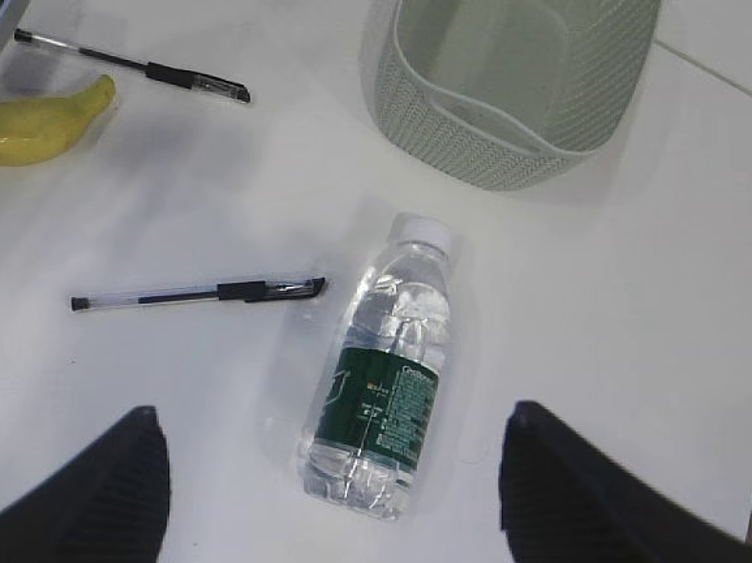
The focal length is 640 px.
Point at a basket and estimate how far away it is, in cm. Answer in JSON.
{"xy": [499, 91], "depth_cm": 48.4}
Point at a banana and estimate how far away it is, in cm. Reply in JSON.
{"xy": [30, 130], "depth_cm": 36.9}
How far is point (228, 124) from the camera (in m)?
0.430
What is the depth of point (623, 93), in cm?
40.5
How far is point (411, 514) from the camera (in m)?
0.385
